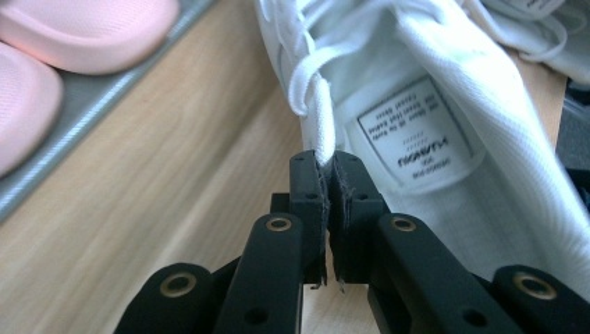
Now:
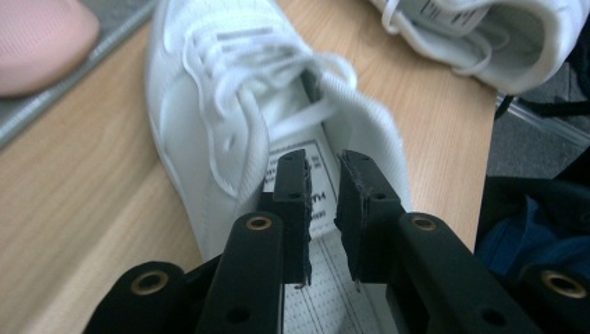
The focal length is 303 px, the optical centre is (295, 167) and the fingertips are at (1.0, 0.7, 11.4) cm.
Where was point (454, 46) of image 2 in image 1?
[524, 30]
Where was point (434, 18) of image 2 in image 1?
[509, 1]
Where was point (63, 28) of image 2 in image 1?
[153, 7]
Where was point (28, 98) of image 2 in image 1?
[118, 75]
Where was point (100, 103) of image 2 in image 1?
[178, 83]
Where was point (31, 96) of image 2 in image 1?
[120, 74]
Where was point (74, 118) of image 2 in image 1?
[156, 97]
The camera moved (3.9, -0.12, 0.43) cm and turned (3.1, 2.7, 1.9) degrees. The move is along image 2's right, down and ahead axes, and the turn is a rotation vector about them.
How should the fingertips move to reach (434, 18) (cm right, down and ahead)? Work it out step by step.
Match in image 1: (509, 1)
Lens distortion: small
With the camera's turn undone = (509, 1) rotated by (-3.1, -2.7, -1.9) degrees = (478, 20)
Disparity in x = 478 - 434 = 44 px
Pixels from centre = 478 - 295 = 183 px
Depth = (focal length · move right - pixels from centre · move ahead) / disparity = (303 · 3.9 - 183 · 0.43) / 44 = (1181.7 - 78.69) / 44 = 1103.01 / 44 = 25.1 cm
Right of the camera ≈ 11.6 cm
Down from the camera ≈ -12.4 cm
Offset = (right, down, depth) - fingertips = (11.6, -12.4, 25.1) - (1.0, 0.7, 11.4) = (10.6, -13.1, 13.7) cm
Is that point where the fingertips would close? no
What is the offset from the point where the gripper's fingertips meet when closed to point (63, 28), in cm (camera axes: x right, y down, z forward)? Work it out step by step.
Match in image 1: (153, 7)
Lens distortion: small
With the camera's turn undone = (153, 7) rotated by (-3.1, -2.7, -1.9) degrees = (134, 29)
Disparity in x = 134 - 63 = 71 px
Pixels from centre = 134 - 295 = -161 px
Depth = (focal length · move right - pixels from centre · move ahead) / disparity = (303 · 3.9 - (-161) · 0.43) / 71 = (1181.7 - (-69.23)) / 71 = 1250.93 / 71 = 17.6 cm
Right of the camera ≈ -13.6 cm
Down from the camera ≈ -8.2 cm
Offset = (right, down, depth) - fingertips = (-13.6, -8.2, 17.6) - (1.0, 0.7, 11.4) = (-14.6, -8.9, 6.2) cm
Is that point where the fingertips would close? no
